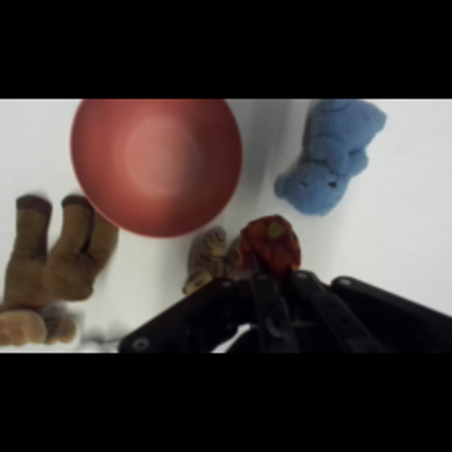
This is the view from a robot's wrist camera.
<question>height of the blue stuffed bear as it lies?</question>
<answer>6.6 cm</answer>
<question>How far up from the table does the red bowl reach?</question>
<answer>5.3 cm</answer>
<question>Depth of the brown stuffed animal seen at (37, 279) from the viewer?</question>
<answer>28.6 cm</answer>
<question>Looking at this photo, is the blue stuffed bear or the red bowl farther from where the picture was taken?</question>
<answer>The red bowl</answer>
